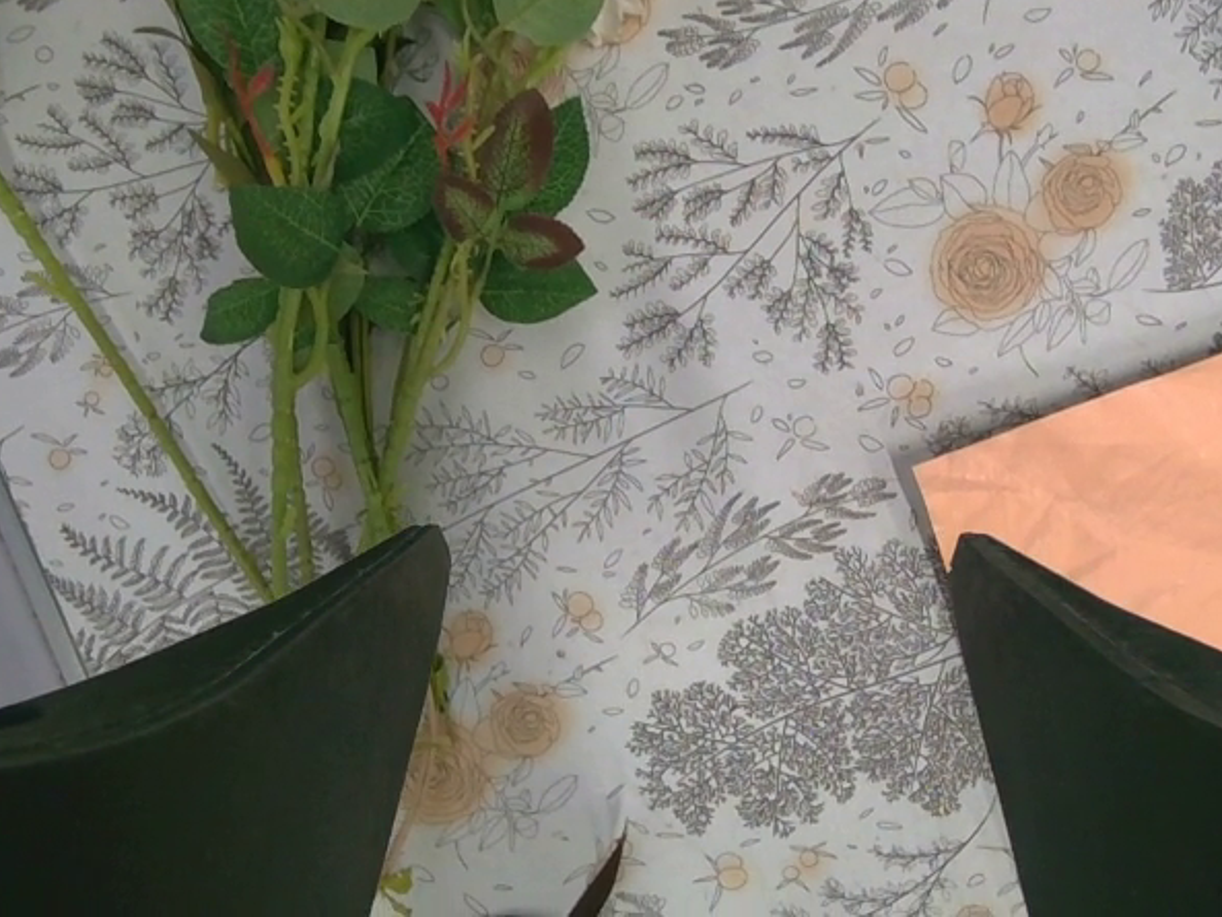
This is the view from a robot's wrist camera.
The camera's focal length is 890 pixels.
If a curtain were drawn across the photo starting from the right edge, would the broad leaf at 289,221 be hidden before the centre is?
No.

Suppose the broad leaf at 289,221 gets nudged to the right in the picture; would it end up more centred?
Yes.

